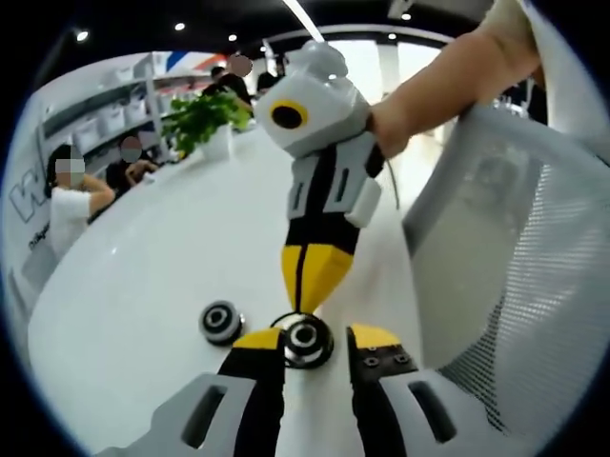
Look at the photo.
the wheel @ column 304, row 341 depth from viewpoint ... 5.4 inches
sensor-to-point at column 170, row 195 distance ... 19.4 inches
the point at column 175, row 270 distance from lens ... 9.3 inches
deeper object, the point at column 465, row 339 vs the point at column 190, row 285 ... The point at column 465, row 339
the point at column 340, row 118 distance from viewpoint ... 4.7 inches
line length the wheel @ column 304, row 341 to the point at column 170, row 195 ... 23.0 inches
